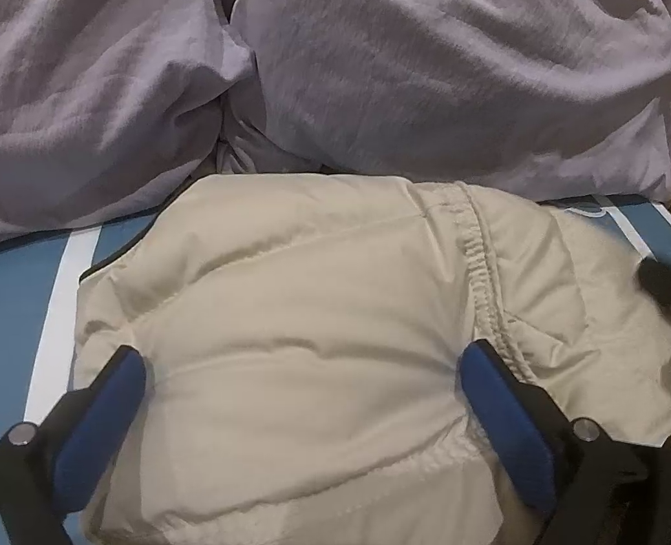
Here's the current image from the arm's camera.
camera-to-point at (417, 527) distance:
8.5 centimetres.
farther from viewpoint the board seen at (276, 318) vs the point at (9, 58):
Not in view.
distance from camera to the beige quilted puffer jacket seen at (306, 338):
10.3 centimetres.
